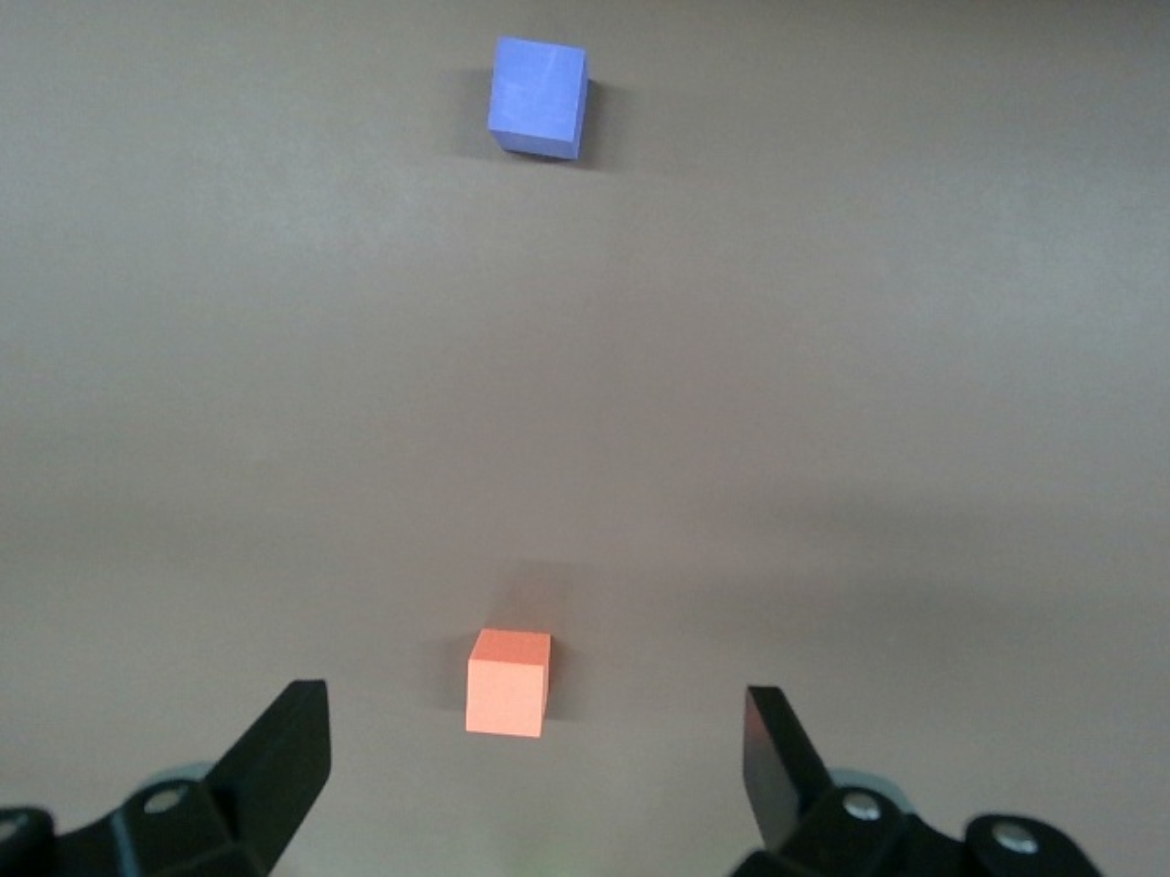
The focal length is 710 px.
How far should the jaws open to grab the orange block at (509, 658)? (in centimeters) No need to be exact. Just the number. 6
